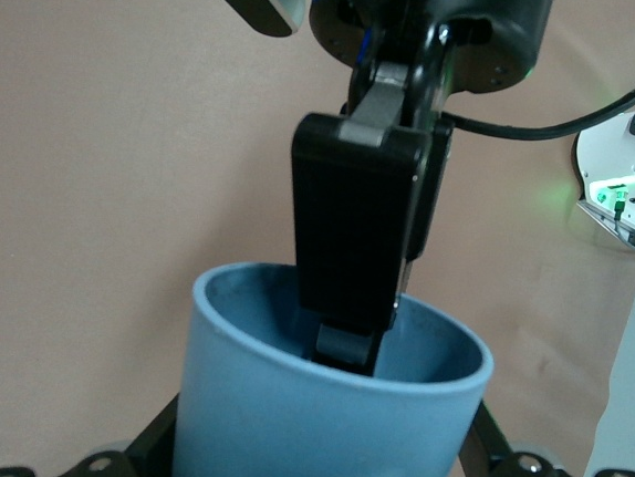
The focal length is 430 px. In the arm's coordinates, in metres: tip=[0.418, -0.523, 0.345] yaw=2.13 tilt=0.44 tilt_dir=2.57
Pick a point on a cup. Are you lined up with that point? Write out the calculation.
Cup: pixel (333, 428)
Where the gripper would land: (330, 417)
Gap right in the picture ≈ -0.023 m
Gap up in the picture ≈ 0.017 m (measured parallel to the ground, though from here the point appears below the landing spot)
Picture right, in the arm's axes = (cos(yaw), sin(yaw)) = (cos(2.13), sin(2.13)) = (-0.531, 0.848)
Picture up, in the arm's axes = (-sin(yaw), cos(yaw)) = (-0.848, -0.531)
Move = gap right × picture right + gap up × picture up = -0.023 × (-0.531, 0.848) + 0.017 × (-0.848, -0.531) = (-0.002, -0.029) m
Goal = tip + move = (0.418, -0.523) + (-0.002, -0.029) = (0.416, -0.552) m
Length of the move = √((-0.002)² + (-0.029)²) = 0.029 m
Lined up (within 0.02 m)? 0.029 ≥ 0.02, so no
